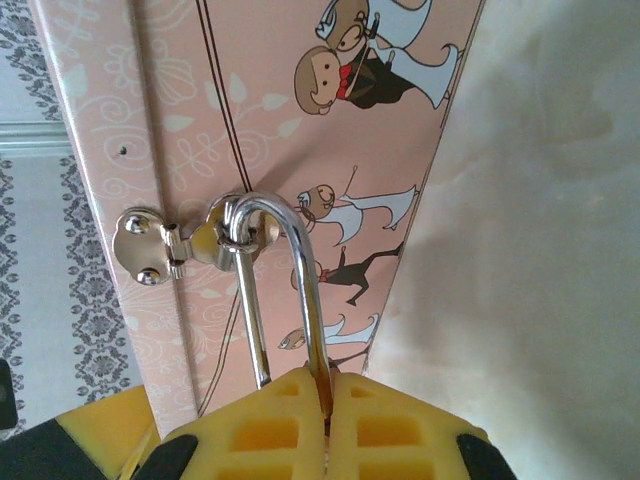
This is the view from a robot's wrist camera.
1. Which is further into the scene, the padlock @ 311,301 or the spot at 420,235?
The spot at 420,235 sits farther back.
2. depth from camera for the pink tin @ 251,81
About 8 centimetres from the camera.
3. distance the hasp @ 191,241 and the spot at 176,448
Approximately 5 centimetres.
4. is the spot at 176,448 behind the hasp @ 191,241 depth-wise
no
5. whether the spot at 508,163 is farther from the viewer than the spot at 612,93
yes
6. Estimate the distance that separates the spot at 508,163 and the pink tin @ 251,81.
~6 centimetres
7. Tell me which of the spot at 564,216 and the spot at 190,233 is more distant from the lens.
That would be the spot at 190,233.
